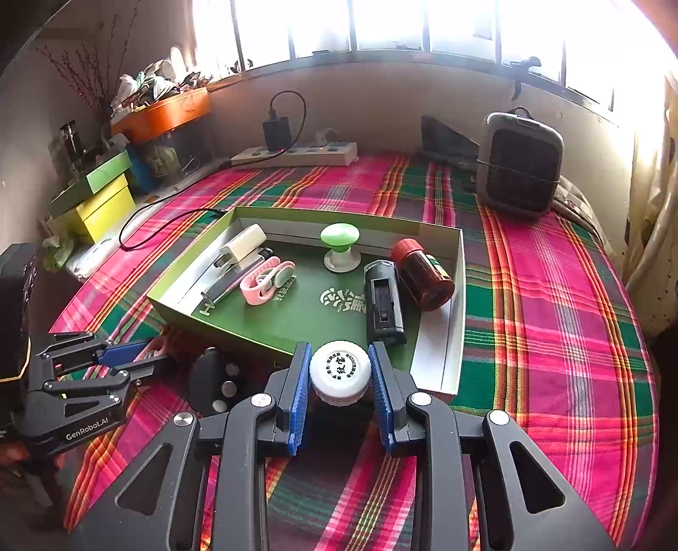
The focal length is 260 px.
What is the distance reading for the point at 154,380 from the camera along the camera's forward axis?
149mm

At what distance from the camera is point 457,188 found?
348mm

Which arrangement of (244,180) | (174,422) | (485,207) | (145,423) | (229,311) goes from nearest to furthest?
(174,422) → (145,423) → (229,311) → (485,207) → (244,180)

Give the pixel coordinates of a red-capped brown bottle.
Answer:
[426, 276]

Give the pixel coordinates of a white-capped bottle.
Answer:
(339, 371)

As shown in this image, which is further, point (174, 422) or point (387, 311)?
point (387, 311)

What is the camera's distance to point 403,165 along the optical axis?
1.373 feet

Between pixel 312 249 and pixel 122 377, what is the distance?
206mm

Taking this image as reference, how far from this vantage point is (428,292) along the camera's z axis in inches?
6.91

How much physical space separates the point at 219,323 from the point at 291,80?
526 mm

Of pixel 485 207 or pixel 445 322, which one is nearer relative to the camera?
pixel 445 322

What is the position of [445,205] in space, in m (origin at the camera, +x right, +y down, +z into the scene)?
(0.141, -0.104, 0.311)

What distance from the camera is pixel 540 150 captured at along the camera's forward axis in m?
0.21

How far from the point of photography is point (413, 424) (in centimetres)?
7.1

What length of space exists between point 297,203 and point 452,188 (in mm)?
231

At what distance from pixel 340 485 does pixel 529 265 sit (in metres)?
0.27

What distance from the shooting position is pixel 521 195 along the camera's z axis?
0.26 metres

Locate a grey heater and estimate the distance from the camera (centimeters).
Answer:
(518, 169), 24.6 centimeters

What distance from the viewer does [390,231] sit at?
23.1 centimetres

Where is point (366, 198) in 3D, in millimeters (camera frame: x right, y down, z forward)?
(39, -114, 331)
